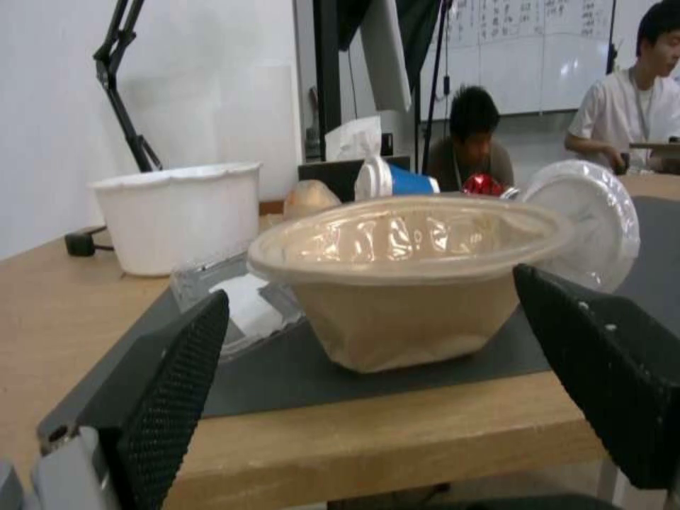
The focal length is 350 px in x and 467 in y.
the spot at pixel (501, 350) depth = 23.2 centimetres.
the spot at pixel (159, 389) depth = 8.1 centimetres.
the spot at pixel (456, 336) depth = 20.6 centimetres.
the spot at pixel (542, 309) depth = 9.9 centimetres.
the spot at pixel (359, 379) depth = 21.7 centimetres.
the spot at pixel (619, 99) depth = 176.5 centimetres.
